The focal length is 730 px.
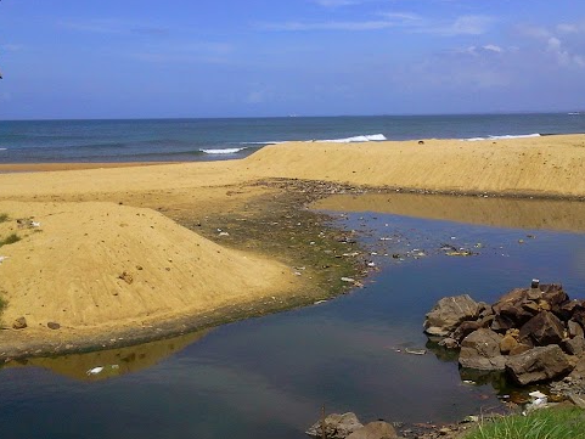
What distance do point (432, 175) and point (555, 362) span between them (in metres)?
24.1

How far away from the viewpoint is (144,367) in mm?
11067

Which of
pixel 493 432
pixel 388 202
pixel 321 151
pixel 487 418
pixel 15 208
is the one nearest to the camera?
pixel 493 432

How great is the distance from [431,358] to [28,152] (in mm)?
61046

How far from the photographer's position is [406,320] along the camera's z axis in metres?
13.2

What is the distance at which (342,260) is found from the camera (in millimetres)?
17769

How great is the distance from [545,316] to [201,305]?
618 centimetres

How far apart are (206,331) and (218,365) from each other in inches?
65.3

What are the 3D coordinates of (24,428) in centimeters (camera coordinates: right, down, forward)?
(-326, 254, 910)

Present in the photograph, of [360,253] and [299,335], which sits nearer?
[299,335]

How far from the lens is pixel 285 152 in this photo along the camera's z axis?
41.4 m

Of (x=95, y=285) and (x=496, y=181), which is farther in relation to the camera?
(x=496, y=181)

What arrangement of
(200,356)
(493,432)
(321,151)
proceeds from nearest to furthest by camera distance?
(493,432)
(200,356)
(321,151)

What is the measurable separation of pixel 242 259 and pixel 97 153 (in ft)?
173

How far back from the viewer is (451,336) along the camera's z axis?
1196 centimetres

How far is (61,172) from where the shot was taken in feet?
127

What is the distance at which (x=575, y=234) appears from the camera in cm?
2188

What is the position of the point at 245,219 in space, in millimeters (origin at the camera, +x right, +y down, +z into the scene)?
(-1549, -4, 23957)

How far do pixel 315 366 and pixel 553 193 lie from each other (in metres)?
22.3

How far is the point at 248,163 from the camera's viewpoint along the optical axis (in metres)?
41.5

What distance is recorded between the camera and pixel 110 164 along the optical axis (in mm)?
51363

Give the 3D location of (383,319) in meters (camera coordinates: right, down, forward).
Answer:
(1.66, 1.81, 13.30)

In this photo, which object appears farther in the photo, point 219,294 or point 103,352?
point 219,294
